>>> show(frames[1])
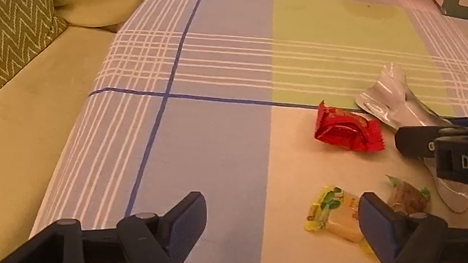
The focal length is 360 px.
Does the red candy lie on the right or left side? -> right
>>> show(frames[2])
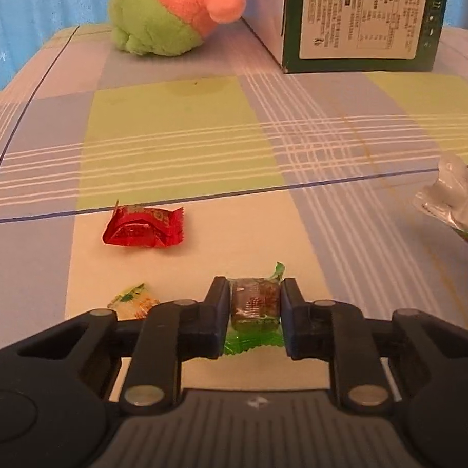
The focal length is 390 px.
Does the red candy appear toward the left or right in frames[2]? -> left
